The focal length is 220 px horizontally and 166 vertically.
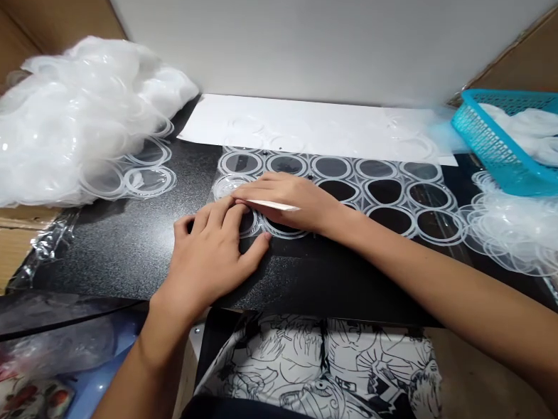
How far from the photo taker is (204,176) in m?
0.329

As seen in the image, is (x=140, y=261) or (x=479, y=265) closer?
(x=140, y=261)

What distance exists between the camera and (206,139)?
363mm

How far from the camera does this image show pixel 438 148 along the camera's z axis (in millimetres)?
413

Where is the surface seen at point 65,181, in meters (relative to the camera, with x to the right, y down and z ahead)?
(-0.244, -0.043, 0.225)

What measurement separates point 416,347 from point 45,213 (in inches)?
21.58

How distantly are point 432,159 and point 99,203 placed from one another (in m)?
0.529

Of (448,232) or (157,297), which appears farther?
(448,232)

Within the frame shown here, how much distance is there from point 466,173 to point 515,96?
207 mm

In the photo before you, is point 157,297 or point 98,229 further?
point 98,229

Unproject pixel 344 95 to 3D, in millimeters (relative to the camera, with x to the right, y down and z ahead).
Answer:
(126, -297, 437)

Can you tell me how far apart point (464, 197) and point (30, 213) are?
25.64 inches

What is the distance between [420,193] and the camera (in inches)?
14.31

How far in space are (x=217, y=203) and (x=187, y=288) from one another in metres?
0.124

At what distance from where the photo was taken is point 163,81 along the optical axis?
0.352 meters

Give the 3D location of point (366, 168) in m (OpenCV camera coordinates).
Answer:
(0.140, -0.089, 0.375)

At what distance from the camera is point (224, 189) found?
1.034ft

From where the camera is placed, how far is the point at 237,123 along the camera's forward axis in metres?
0.396

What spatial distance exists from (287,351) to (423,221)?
0.320 m

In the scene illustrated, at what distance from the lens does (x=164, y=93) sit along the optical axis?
34.8cm

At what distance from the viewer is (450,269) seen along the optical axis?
23.9 cm
